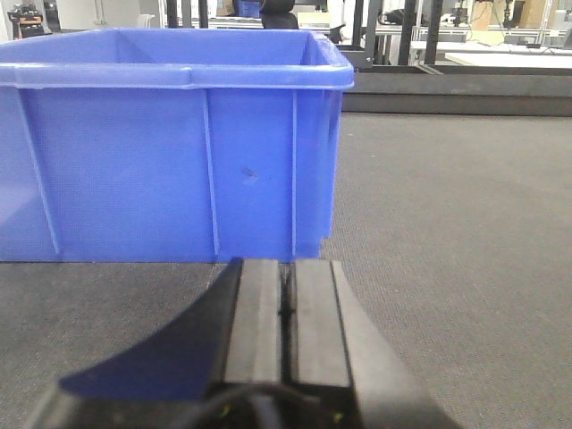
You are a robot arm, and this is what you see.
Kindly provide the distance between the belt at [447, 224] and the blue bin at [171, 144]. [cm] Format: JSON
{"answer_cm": 30.4}
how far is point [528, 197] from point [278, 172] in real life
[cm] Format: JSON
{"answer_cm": 37.7}
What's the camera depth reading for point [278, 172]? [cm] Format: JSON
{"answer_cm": 34.4}
